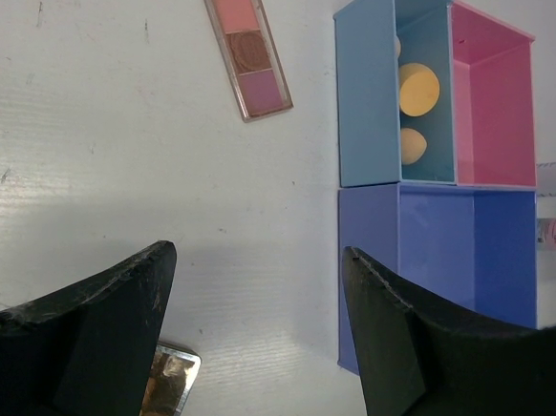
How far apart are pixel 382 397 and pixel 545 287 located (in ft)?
2.013

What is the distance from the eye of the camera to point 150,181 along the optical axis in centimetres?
26.1

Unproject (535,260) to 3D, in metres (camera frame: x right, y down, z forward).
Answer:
(0.279, 0.058, 0.407)

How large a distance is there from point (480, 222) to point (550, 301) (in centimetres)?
24.7

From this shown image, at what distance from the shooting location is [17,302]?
217 millimetres

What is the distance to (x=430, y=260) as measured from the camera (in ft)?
1.373

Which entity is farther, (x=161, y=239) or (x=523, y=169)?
(x=523, y=169)

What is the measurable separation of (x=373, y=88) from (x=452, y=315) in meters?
0.269

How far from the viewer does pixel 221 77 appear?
29.2 centimetres

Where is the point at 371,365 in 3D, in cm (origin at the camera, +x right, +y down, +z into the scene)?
(2.7, 4.5, 10.7)

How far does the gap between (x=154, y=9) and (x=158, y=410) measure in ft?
0.924

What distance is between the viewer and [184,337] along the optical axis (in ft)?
0.888

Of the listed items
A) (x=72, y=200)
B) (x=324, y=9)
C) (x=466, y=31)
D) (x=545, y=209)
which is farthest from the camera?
(x=545, y=209)

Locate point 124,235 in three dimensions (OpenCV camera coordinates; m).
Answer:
(-0.103, 0.018, 0.250)

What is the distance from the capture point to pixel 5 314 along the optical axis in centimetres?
7.7

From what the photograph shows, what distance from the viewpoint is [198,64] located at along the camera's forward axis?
0.282 metres

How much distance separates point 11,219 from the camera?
0.711 ft

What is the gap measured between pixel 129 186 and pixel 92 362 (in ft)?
0.610

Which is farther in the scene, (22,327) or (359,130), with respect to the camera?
(359,130)

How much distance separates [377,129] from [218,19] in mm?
152

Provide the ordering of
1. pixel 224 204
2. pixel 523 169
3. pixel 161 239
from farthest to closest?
1. pixel 523 169
2. pixel 224 204
3. pixel 161 239

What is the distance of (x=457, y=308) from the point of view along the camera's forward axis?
0.282ft

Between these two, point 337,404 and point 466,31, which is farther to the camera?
point 466,31
